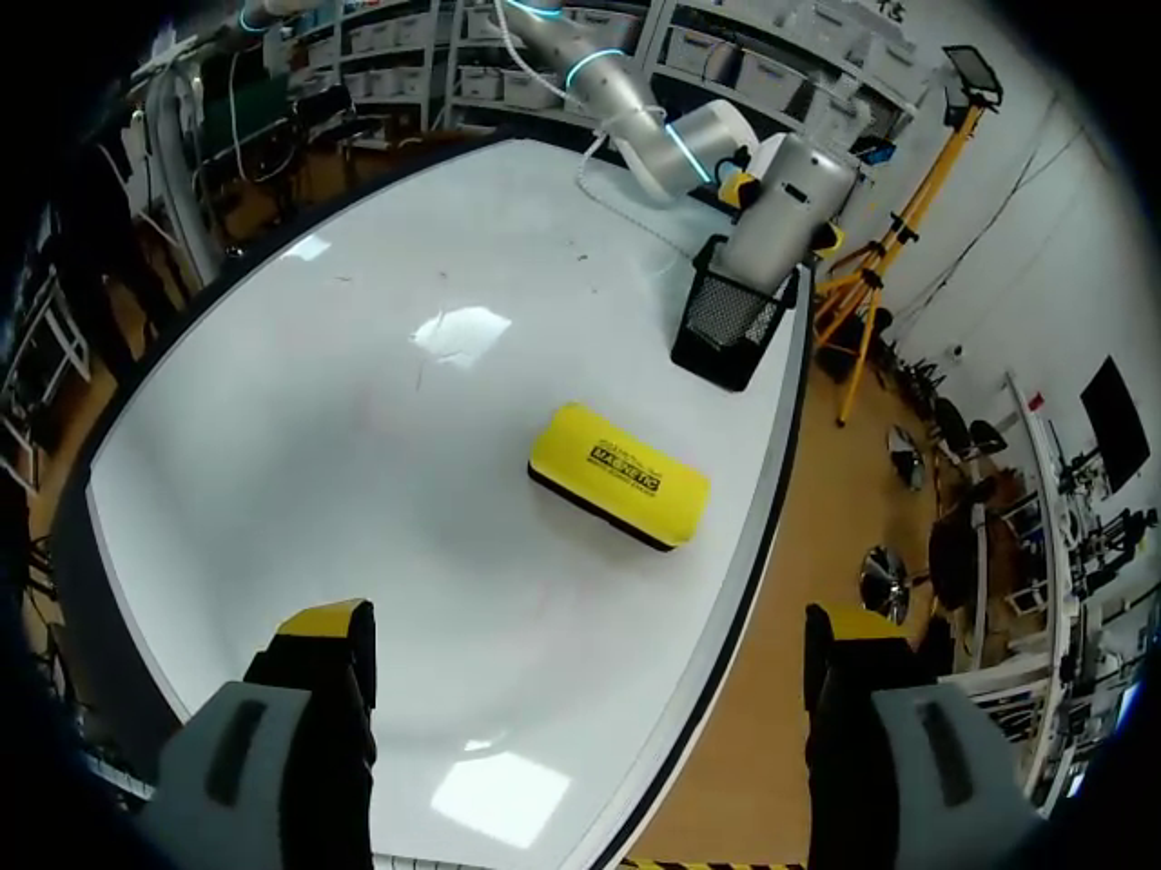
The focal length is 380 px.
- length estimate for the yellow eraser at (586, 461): 10.8 cm
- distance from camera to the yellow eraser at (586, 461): 22.6 cm
